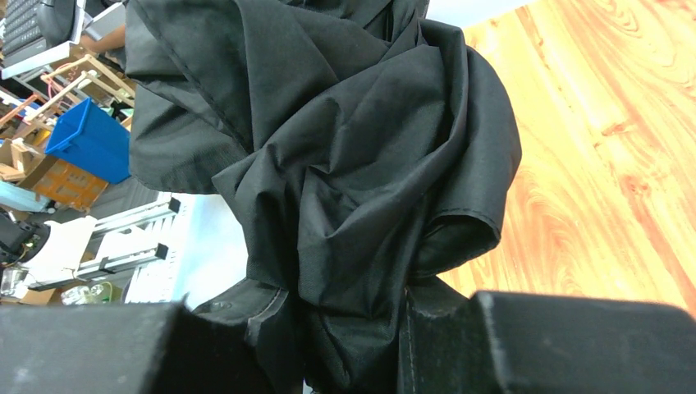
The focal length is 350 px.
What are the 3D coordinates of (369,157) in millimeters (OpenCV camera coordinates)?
(7, -10, 96)

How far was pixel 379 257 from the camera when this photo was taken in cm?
9.0

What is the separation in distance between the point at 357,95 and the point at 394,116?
12 mm

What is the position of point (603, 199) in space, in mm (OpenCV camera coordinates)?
(316, 5, 424)

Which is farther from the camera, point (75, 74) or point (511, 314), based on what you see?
point (75, 74)

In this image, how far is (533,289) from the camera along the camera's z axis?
0.410m

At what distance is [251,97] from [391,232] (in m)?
0.053

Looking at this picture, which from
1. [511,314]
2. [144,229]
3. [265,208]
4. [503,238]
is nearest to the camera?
[511,314]

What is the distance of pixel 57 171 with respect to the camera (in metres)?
2.425

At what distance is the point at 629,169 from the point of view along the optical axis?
428 millimetres

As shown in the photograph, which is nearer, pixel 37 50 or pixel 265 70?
pixel 265 70

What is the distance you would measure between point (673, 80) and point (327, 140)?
0.588m

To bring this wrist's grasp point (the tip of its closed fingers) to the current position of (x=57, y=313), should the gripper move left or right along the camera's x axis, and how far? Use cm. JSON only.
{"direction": "left", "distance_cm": 2.2}

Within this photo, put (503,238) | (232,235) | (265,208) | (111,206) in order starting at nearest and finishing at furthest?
(265,208) → (503,238) → (232,235) → (111,206)

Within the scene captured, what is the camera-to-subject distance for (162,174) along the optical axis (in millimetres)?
116

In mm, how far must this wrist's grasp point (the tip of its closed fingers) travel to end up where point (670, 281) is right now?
408

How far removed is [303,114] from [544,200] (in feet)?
1.487

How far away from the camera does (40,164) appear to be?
2348mm

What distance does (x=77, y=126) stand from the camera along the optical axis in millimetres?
2480

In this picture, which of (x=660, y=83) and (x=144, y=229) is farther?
(x=144, y=229)

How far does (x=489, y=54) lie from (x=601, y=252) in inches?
15.18

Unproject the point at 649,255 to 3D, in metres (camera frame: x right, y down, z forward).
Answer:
(0.331, 0.066, 0.378)

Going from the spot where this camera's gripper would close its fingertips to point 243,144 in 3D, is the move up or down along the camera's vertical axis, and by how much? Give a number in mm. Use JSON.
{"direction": "up", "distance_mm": 33}

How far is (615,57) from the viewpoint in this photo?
1.680ft

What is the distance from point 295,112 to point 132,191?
2.756 metres

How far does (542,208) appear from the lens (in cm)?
45.1

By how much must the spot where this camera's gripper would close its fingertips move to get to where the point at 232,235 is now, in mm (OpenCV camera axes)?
(-204, 59, 511)
